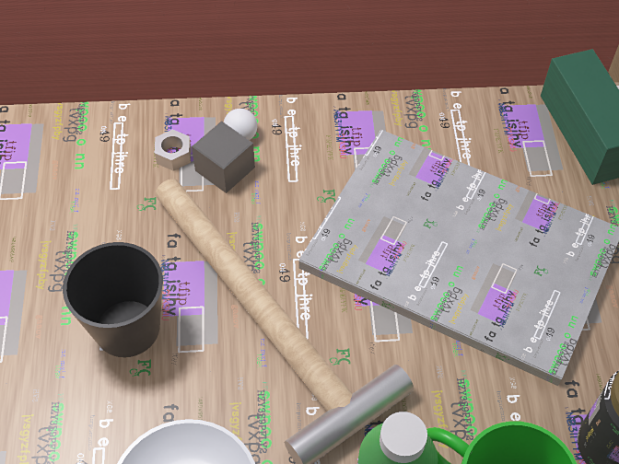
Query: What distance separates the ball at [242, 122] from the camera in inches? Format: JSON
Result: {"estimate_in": 36.0}
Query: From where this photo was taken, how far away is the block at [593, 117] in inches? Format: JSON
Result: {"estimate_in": 35.0}
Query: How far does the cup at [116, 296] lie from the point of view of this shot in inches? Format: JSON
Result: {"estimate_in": 32.8}
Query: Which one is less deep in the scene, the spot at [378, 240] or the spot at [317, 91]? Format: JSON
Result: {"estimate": "spot at [378, 240]"}
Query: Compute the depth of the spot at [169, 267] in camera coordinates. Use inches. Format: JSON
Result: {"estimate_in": 34.0}
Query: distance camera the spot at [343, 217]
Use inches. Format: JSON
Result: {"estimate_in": 34.5}
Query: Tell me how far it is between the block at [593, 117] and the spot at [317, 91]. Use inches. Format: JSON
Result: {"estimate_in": 22.1}
